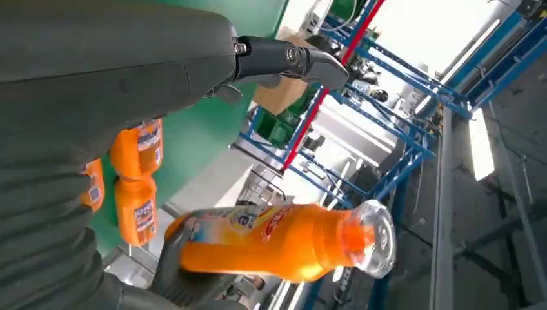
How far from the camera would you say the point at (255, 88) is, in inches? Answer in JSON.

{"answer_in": 40.9}

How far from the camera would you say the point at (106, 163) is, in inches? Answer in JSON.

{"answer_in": 20.1}

